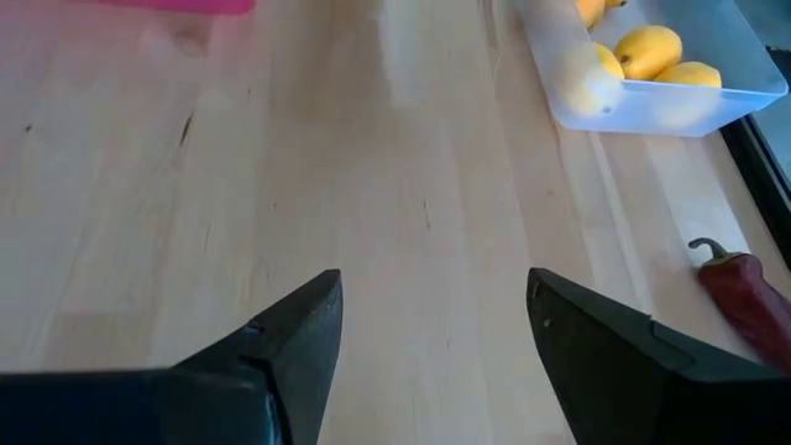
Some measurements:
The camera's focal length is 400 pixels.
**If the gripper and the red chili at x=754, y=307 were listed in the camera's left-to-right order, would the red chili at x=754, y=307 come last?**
yes

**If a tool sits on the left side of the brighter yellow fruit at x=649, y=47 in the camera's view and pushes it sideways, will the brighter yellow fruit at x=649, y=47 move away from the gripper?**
yes

